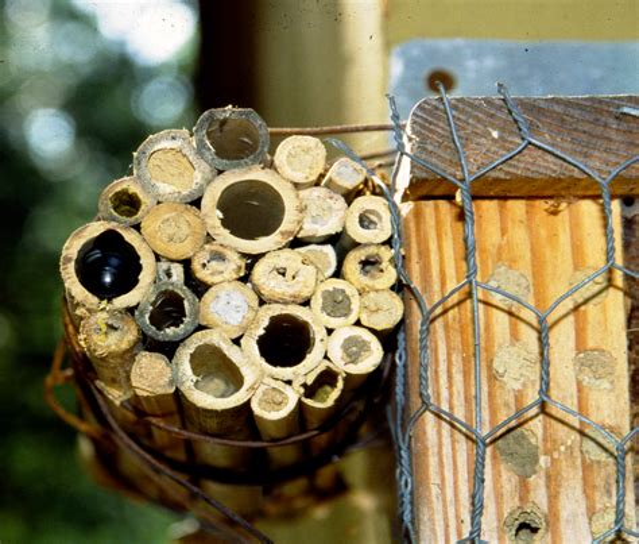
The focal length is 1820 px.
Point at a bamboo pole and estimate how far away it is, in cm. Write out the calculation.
Location: (158, 400)
Edge pixels: (144, 351), (173, 458)
Size in the image = √((173 - 144)² + (458 - 351)²) = 111 px
Actual size ≈ 2.2 cm
Distance = focal length × actual size / size in the image = 1820 × 2.2 / 111 = 36.1 cm
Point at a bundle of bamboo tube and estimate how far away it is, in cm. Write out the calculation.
Location: (231, 294)
Edge pixels: (210, 493), (255, 116)
Size in the image = √((255 - 210)² + (493 - 116)²) = 380 px
Actual size ≈ 7.7 cm
Distance = focal length × actual size / size in the image = 1820 × 7.7 / 380 = 36.9 cm
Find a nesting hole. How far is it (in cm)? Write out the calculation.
Location: (108, 265)
Edge pixels: (105, 231), (111, 297)
Size in the image = √((111 - 105)² + (297 - 231)²) = 66 px
Actual size ≈ 1.3 cm
Distance = focal length × actual size / size in the image = 1820 × 1.3 / 66 = 35.8 cm
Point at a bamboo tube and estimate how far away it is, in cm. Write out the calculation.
Location: (216, 393)
Edge pixels: (206, 330), (228, 467)
Size in the image = √((228 - 206)² + (467 - 330)²) = 139 px
Actual size ≈ 2.8 cm
Distance = focal length × actual size / size in the image = 1820 × 2.8 / 139 = 36.7 cm
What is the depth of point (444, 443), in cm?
36.0
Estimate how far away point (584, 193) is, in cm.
36.8
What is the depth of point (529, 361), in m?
0.364
